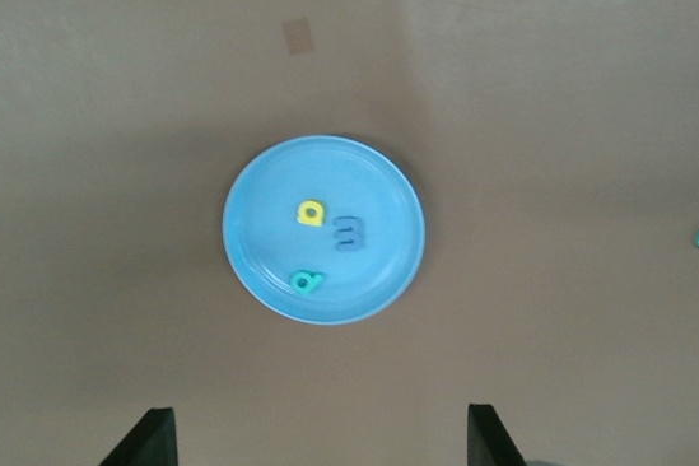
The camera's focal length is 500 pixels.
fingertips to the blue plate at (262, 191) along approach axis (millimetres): 335
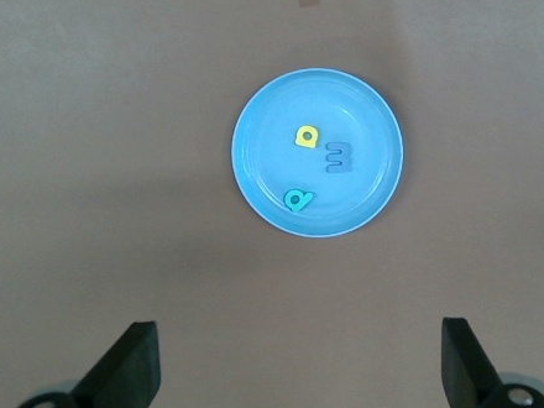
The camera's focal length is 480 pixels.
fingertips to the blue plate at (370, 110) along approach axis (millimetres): 406
